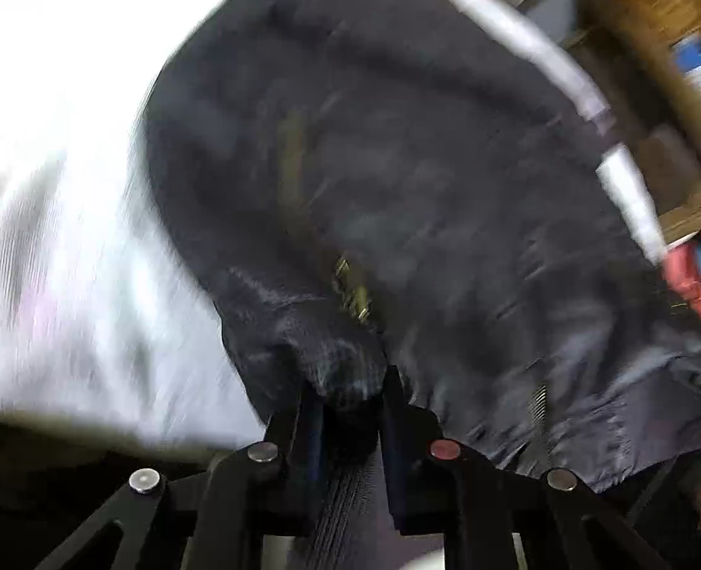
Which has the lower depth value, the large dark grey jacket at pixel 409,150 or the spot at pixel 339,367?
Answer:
the spot at pixel 339,367
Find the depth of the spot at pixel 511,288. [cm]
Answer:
~21.6 cm
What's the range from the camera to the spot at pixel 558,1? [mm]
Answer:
~821 mm
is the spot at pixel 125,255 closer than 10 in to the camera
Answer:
yes
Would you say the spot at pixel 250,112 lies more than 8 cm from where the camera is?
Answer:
yes
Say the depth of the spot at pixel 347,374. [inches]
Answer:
~3.7 in
